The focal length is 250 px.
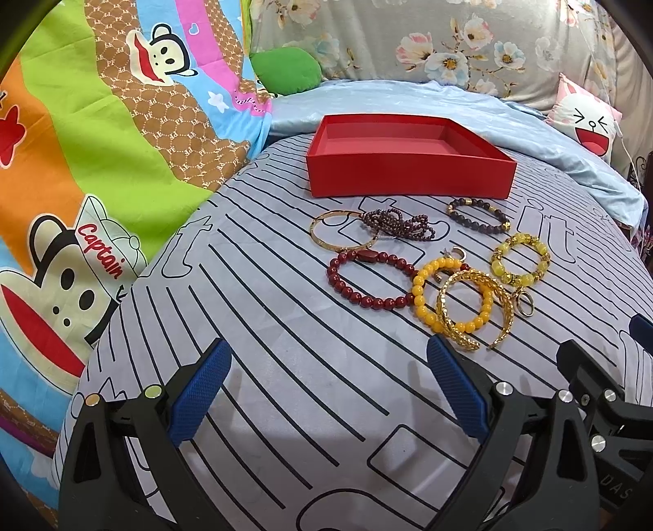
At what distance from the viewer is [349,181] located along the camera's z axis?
0.250m

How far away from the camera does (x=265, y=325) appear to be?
0.159m

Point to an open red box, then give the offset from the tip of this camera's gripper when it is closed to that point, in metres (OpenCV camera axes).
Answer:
[407, 179], offset (0.085, -0.124, 0.112)

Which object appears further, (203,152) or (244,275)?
(203,152)

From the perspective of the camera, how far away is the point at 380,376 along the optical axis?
0.419 feet

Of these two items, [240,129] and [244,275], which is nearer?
[244,275]

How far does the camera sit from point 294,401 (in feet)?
0.398

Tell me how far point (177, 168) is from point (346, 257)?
0.321 meters

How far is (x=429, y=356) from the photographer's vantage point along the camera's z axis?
11.0 cm

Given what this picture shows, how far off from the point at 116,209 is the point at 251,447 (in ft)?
0.983

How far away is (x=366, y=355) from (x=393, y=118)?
16.60 inches

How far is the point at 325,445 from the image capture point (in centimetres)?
10.2

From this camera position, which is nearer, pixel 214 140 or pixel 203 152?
pixel 203 152

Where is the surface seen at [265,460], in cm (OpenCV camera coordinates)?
(-3.1, 9.9, 9.7)

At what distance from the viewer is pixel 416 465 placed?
0.288 feet

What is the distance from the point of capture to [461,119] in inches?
17.07

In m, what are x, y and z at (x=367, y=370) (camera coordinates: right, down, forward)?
(0.023, 0.059, 0.131)

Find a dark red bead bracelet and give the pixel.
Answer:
[369,278]

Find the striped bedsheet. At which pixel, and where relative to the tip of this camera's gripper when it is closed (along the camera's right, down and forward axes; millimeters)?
(285, 367), offset (-23, 24, 6)

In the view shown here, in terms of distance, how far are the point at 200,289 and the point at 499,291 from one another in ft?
0.748
